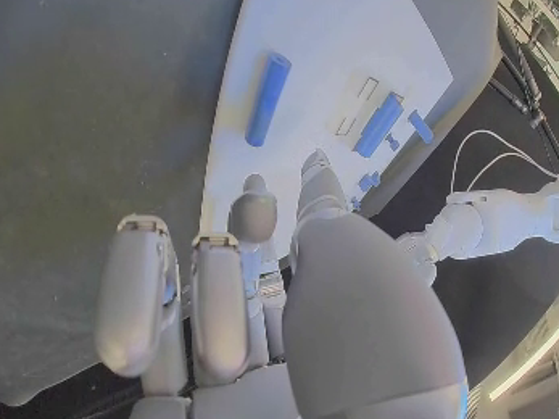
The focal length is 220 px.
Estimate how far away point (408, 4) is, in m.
0.130
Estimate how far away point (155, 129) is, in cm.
10.0
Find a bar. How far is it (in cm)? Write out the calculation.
Position in the image: (266, 99)
Edge pixels: (256, 145), (280, 55)
Apparent size = √((280 − 256)² + (145 − 55)²) = 93 px
Real size ≈ 4.9 cm
Depth = focal length × real size / apparent size = 220 × 4.9 / 93 = 11.6 cm
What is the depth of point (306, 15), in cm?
10.1
